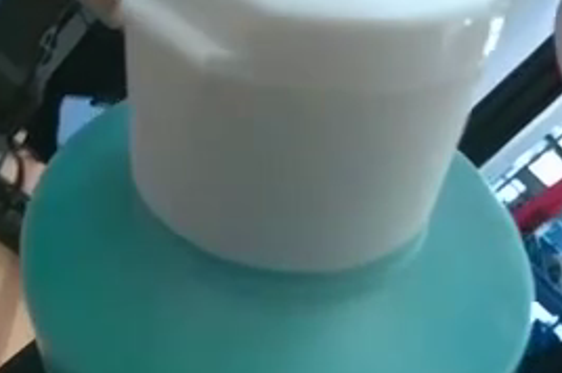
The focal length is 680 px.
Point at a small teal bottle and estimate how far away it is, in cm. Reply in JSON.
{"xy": [277, 279], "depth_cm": 5.6}
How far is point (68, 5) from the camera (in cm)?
51.8
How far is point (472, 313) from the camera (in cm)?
6.0
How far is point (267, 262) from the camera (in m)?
0.055
